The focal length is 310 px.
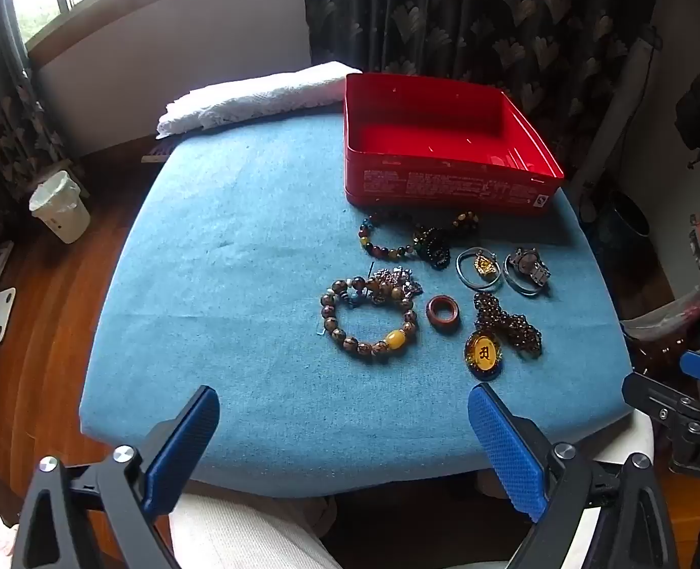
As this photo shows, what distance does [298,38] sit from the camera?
0.825 m

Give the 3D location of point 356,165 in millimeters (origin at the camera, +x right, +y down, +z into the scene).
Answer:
(6, -113, 281)

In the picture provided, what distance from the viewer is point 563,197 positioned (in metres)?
0.352

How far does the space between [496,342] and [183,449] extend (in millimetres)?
239

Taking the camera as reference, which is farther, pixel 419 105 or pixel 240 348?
pixel 419 105

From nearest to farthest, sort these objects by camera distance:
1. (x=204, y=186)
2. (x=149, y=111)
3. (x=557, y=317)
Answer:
(x=557, y=317) → (x=204, y=186) → (x=149, y=111)

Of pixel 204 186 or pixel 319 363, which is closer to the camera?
pixel 319 363

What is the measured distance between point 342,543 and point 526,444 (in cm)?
69.1

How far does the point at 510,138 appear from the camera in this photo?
390 millimetres

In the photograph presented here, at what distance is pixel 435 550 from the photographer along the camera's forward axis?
1.642ft

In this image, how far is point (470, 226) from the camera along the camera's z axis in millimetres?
293

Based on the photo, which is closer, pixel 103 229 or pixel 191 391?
pixel 191 391

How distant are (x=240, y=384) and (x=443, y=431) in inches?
6.28

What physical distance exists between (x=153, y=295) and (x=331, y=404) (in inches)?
7.96

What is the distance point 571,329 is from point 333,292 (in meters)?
0.236

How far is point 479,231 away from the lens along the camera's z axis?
310 millimetres

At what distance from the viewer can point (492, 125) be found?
427 mm

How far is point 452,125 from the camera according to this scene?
425 millimetres

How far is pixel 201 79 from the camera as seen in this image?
0.919m

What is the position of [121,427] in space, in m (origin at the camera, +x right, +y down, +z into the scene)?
(-0.199, 0.122, 0.196)

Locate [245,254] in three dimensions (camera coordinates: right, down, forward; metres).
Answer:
(-0.101, -0.030, 0.289)

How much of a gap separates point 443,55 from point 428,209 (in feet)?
2.715

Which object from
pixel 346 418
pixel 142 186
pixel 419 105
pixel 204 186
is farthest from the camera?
pixel 142 186
